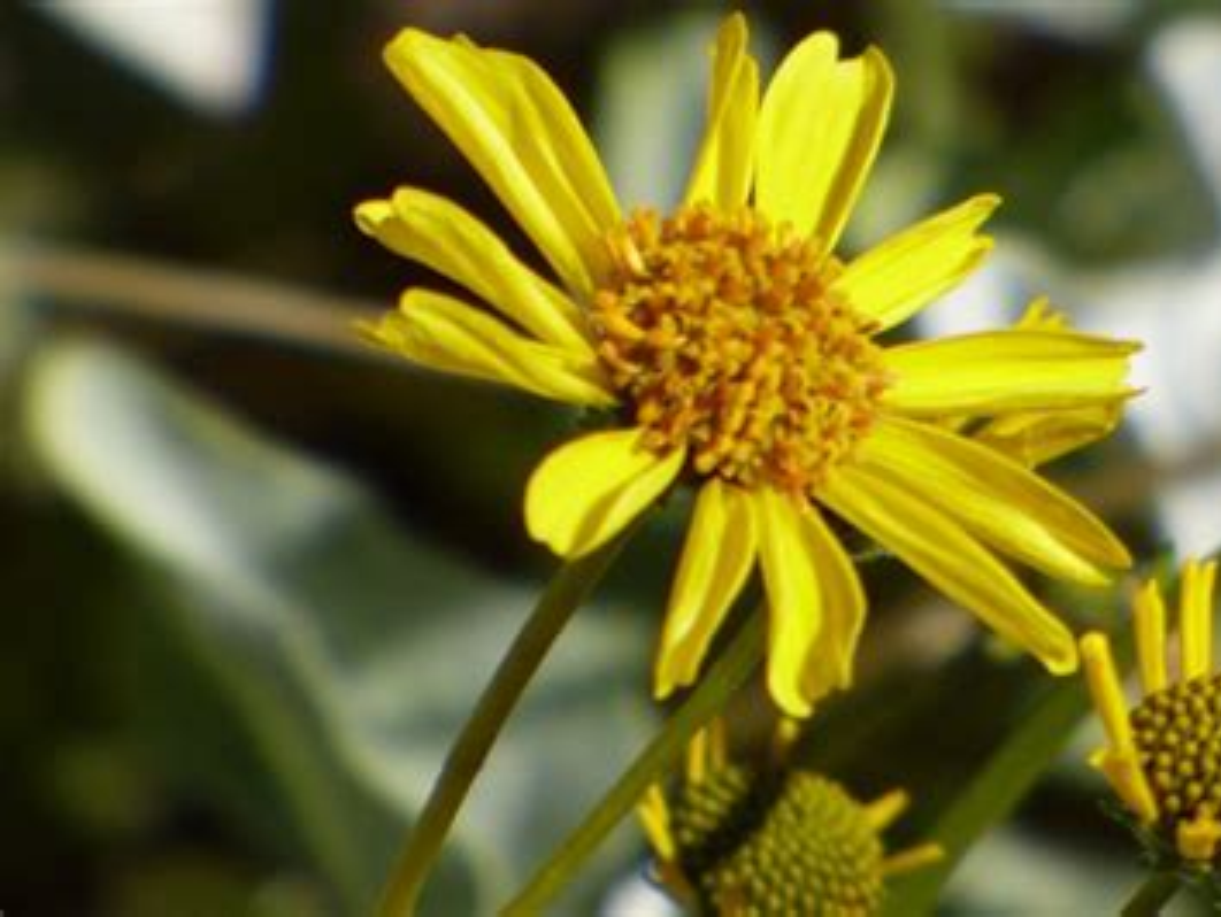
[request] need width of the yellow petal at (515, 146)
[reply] 0.004 metres
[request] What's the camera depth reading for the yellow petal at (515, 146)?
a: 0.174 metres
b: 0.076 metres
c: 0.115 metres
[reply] a
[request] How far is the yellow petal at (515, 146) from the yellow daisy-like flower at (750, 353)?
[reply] 0.014 metres
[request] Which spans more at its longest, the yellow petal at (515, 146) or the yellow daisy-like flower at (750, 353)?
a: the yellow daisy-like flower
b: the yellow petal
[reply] a
